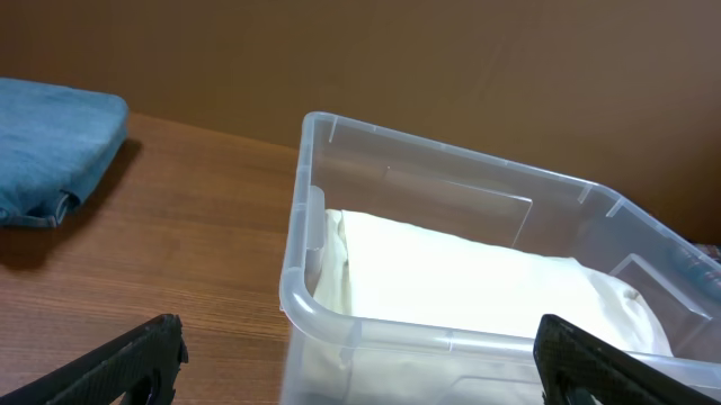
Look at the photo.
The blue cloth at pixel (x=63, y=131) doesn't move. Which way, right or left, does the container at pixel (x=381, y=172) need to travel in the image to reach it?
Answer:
left
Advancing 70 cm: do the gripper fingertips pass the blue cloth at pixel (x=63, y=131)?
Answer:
Yes.
